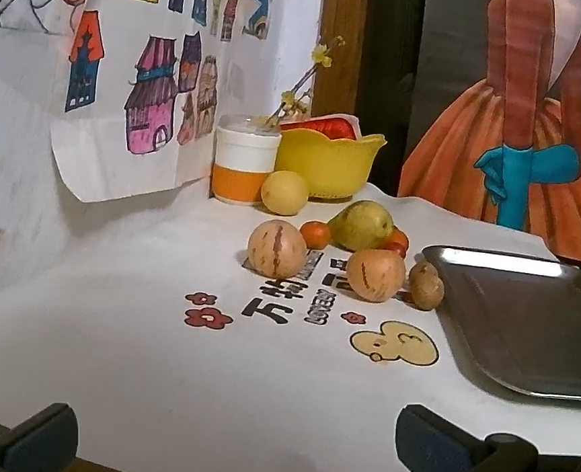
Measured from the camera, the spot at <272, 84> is 86.3 cm away.
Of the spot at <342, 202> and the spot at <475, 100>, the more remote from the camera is the spot at <475, 100>.
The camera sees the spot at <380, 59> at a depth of 102.7 cm.
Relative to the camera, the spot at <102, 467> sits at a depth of 16.9 cm.
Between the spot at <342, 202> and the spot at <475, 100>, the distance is 48.0 cm.
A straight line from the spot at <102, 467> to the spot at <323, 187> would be 57.0 cm long.
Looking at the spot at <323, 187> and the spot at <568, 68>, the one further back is the spot at <568, 68>.
